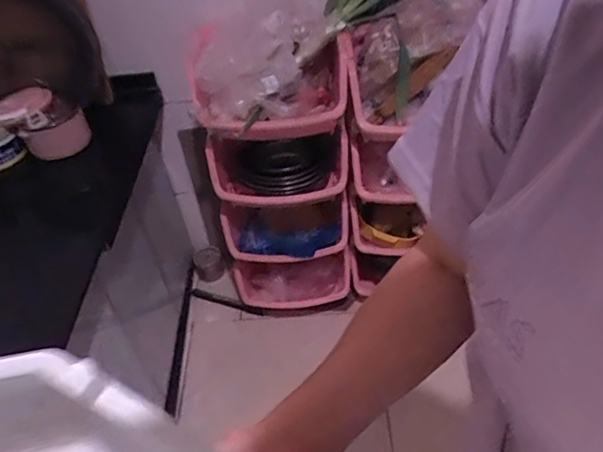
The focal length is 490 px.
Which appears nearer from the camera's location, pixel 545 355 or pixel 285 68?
pixel 545 355

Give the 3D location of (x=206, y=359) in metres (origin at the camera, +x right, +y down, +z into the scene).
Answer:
(-0.300, 0.422, 1.541)

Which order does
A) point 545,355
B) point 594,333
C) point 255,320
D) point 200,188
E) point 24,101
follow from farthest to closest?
point 255,320, point 200,188, point 24,101, point 545,355, point 594,333

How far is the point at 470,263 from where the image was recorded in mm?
289

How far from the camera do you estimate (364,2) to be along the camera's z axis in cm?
110.4

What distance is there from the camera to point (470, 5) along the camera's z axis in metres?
1.13

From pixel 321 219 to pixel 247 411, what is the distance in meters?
0.69

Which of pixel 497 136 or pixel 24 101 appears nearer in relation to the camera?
pixel 497 136

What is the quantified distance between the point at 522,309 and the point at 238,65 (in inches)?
36.54

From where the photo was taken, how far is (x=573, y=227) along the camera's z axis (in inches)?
8.84

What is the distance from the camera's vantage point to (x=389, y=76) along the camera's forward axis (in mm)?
1119

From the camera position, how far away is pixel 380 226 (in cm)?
140.3

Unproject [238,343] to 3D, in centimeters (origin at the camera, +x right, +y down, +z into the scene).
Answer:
(-20.9, 39.1, 162.4)

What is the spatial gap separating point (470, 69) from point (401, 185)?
1050 millimetres

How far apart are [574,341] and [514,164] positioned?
0.09 m

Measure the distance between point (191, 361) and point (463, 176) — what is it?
133.7cm

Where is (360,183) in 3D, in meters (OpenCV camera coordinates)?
(0.156, -0.113, 1.290)

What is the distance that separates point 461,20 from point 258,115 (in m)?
0.51

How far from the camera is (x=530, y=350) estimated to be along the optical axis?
0.26m

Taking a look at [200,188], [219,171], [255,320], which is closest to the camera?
[219,171]

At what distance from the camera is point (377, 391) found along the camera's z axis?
39.5cm

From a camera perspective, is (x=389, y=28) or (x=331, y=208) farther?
(x=331, y=208)

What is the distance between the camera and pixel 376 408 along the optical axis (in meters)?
0.39
